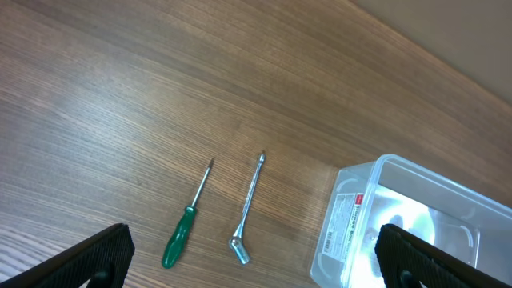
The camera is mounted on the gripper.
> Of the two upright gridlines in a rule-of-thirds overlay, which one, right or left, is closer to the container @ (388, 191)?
right
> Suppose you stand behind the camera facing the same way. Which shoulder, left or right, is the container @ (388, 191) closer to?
right
